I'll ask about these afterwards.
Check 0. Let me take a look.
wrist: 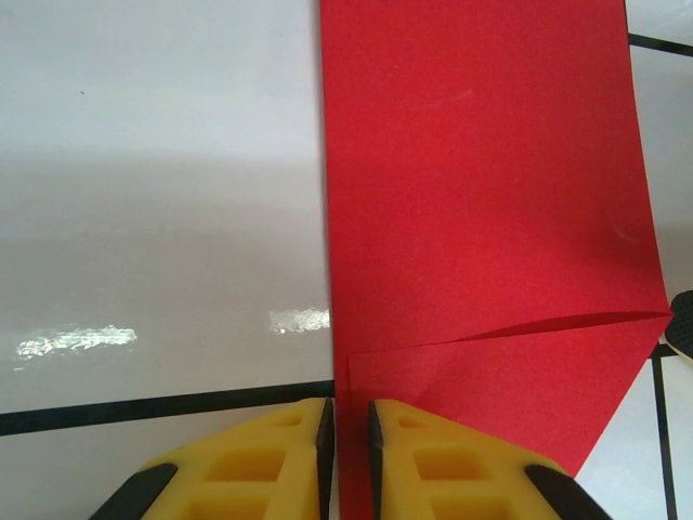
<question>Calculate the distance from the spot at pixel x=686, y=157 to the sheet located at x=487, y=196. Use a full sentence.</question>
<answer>Between the spot at pixel x=686, y=157 and the sheet located at x=487, y=196, the distance is 8.5cm.</answer>
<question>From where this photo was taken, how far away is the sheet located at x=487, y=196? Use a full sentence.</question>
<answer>Along the camera's viewing axis, the sheet located at x=487, y=196 is 11.1cm out.</answer>
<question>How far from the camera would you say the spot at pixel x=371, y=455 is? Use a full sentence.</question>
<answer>The z-distance from the camera to the spot at pixel x=371, y=455 is 9.1cm.</answer>
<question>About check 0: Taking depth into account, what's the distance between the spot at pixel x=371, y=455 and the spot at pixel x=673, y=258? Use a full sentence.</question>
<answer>A string stretched from the spot at pixel x=371, y=455 to the spot at pixel x=673, y=258 would measure 11.7cm.</answer>
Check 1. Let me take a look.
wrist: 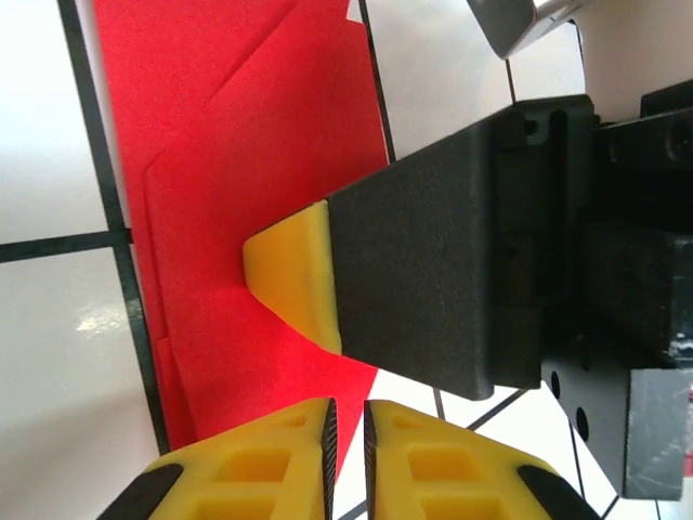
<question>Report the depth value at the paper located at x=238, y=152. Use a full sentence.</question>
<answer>The z-distance from the camera to the paper located at x=238, y=152 is 12.6cm.</answer>
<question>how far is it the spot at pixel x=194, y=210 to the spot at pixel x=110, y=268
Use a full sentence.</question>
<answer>A straight line from the spot at pixel x=194, y=210 to the spot at pixel x=110, y=268 would be 2.6cm long.</answer>
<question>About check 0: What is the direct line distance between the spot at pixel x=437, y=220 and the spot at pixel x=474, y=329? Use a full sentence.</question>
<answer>The distance from the spot at pixel x=437, y=220 to the spot at pixel x=474, y=329 is 2.8cm.</answer>
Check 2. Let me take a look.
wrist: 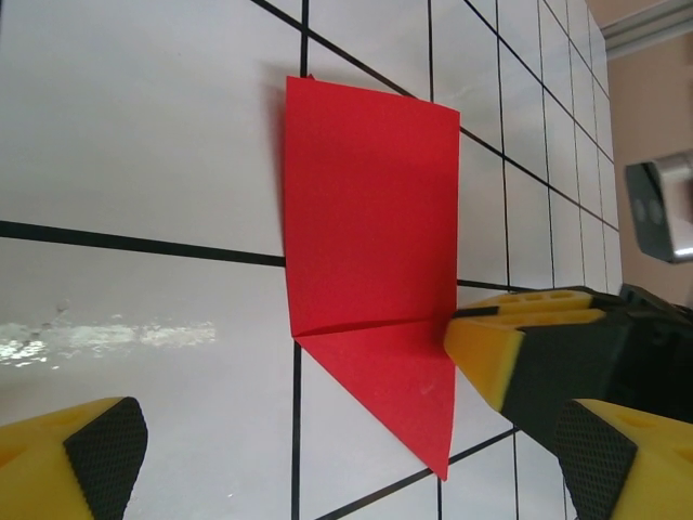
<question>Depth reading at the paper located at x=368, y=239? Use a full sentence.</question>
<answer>The z-distance from the camera to the paper located at x=368, y=239 is 18.9cm.</answer>
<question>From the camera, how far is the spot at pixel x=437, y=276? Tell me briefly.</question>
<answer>The spot at pixel x=437, y=276 sits 21.7cm from the camera.</answer>
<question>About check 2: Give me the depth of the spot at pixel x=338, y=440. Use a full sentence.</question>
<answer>Judging by eye, the spot at pixel x=338, y=440 is 17.7cm from the camera.</answer>
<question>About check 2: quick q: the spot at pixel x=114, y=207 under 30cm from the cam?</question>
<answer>Yep</answer>
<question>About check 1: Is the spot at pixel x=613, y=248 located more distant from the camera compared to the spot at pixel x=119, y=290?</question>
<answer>Nope</answer>
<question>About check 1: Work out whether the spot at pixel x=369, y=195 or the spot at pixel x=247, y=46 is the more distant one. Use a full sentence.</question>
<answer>Seen from the camera, of the spot at pixel x=369, y=195 and the spot at pixel x=247, y=46 the further one is the spot at pixel x=247, y=46.</answer>
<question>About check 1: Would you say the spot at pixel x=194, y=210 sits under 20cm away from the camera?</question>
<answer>Yep</answer>
